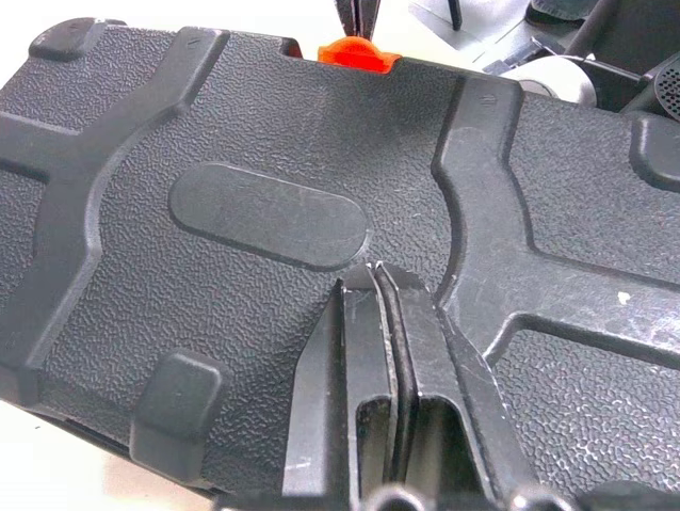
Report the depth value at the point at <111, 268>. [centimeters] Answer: 12.7 centimeters.
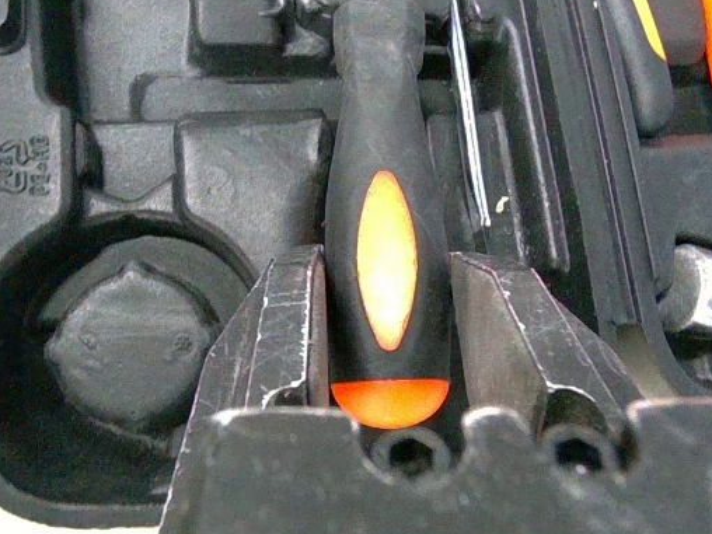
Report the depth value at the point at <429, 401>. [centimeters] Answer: 9.4 centimeters.
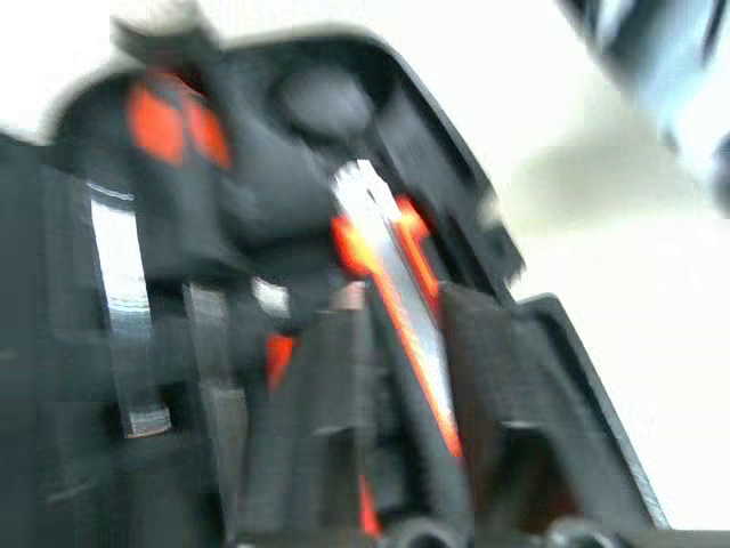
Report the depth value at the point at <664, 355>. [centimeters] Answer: 16.2 centimeters.
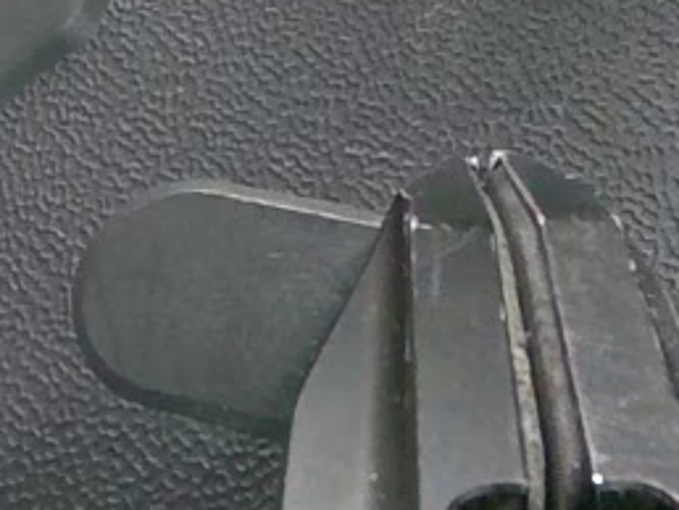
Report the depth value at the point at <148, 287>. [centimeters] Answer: 12.1 centimeters.
